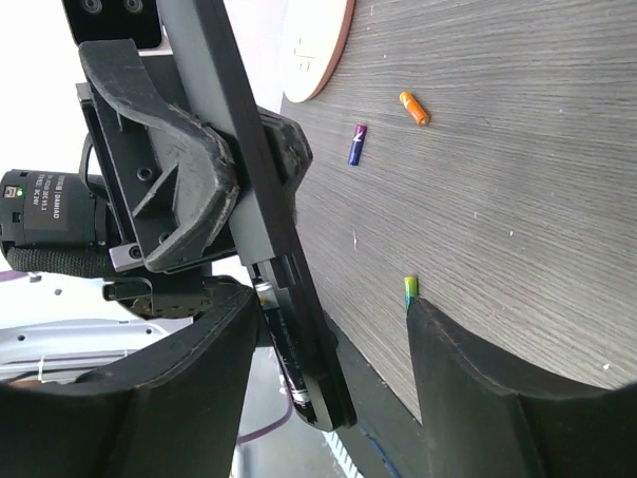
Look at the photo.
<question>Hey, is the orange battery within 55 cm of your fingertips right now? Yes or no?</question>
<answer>yes</answer>
